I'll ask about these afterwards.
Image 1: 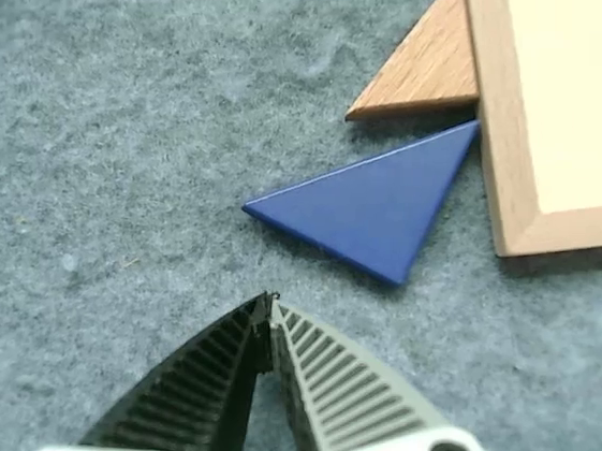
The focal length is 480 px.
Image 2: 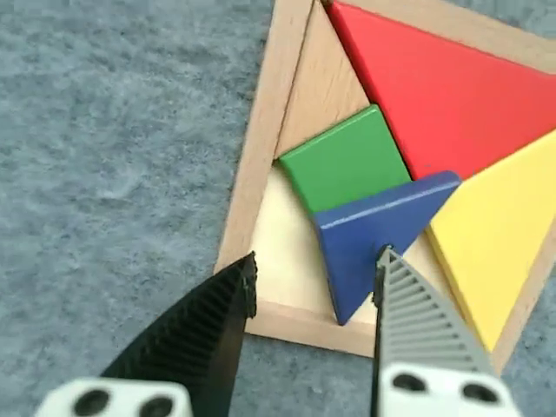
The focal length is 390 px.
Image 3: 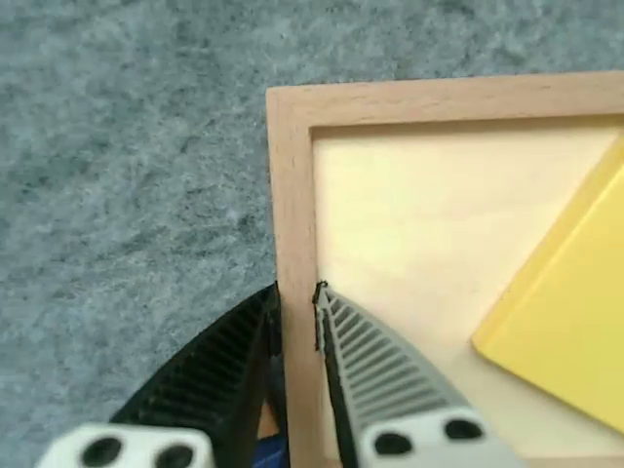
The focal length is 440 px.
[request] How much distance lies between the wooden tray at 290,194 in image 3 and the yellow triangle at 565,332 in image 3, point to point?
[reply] 8.1 cm.
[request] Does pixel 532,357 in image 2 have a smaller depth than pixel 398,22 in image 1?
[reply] No.
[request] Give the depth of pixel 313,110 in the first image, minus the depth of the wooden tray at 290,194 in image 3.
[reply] 2.2 cm.
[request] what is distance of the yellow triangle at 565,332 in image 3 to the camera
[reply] 11.6 cm.
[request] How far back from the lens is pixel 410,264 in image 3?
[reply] 12.4 cm.
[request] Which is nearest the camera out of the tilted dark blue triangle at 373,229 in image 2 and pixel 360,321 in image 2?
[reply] The tilted dark blue triangle at 373,229 in image 2.
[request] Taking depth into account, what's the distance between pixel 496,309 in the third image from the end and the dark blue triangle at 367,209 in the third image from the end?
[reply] 4.3 cm.
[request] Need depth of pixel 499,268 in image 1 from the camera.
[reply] 12.9 cm.
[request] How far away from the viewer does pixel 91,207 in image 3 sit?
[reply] 11.9 cm.
